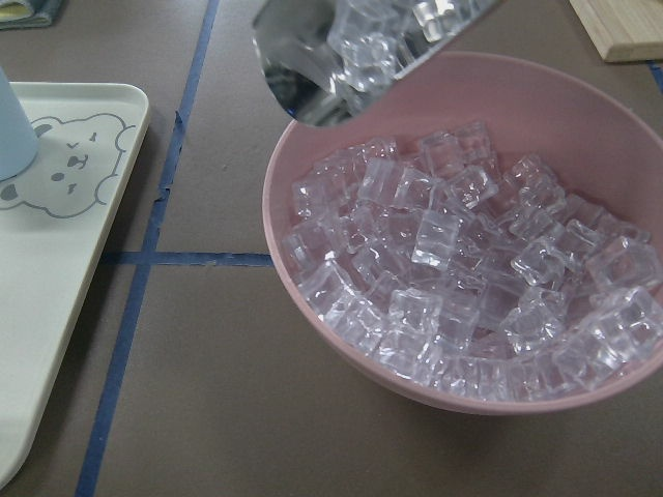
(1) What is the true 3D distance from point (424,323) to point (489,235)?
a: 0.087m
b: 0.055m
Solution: a
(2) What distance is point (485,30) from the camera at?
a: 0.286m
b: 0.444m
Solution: b
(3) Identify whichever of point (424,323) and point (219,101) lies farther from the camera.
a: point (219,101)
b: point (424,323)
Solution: a
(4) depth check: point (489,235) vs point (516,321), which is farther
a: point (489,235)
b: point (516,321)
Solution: a
